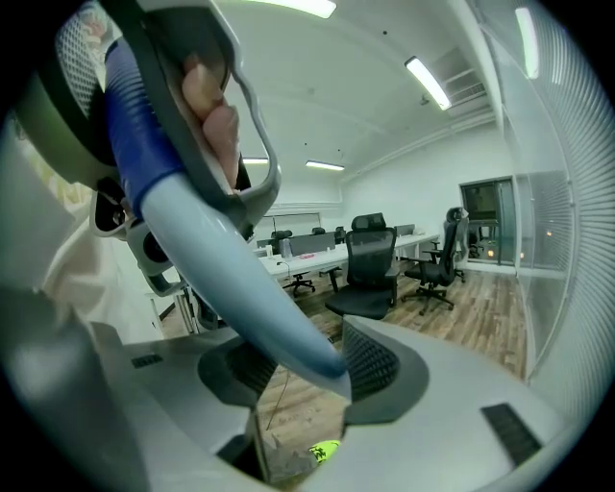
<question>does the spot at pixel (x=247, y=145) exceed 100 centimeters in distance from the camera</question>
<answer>Yes.</answer>
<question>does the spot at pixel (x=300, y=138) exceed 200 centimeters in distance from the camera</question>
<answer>Yes.</answer>
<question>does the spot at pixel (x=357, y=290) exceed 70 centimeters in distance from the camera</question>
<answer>Yes.</answer>
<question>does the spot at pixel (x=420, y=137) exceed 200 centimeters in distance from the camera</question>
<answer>Yes.</answer>
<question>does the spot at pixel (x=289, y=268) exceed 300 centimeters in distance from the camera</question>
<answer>No.</answer>
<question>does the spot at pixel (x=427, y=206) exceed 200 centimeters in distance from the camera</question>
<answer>Yes.</answer>
